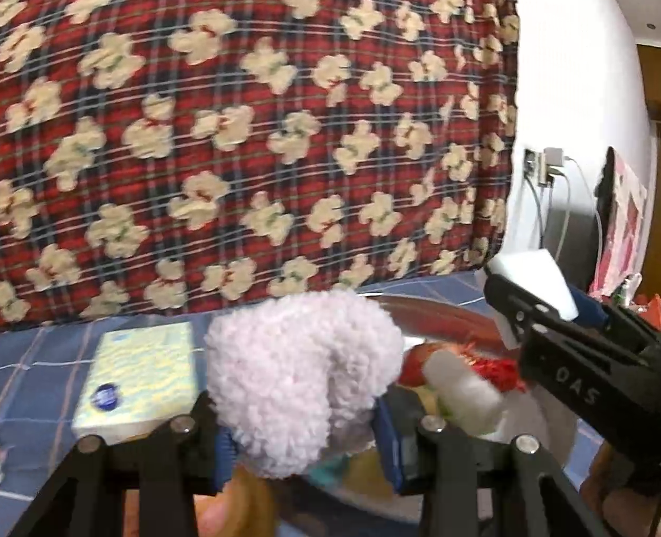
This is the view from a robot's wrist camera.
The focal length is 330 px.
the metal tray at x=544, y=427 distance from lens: 8.2 inches
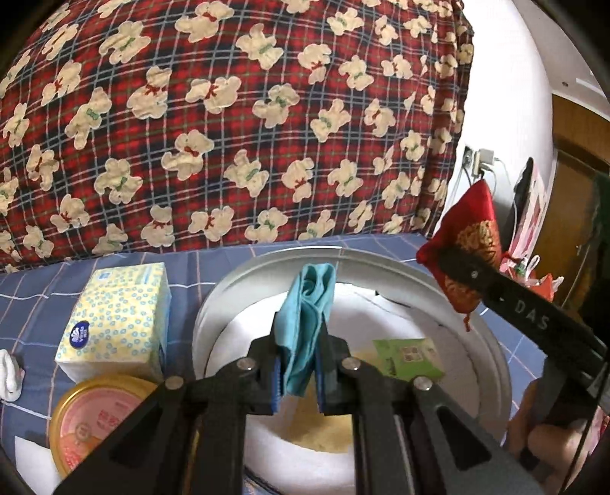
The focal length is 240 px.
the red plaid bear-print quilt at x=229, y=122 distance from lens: 10.9 inches
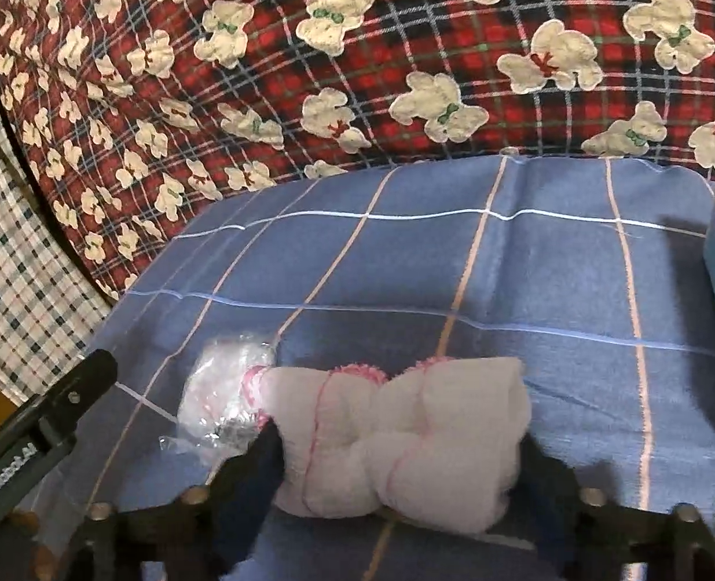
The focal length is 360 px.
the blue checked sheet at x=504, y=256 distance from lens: 7.2 inches
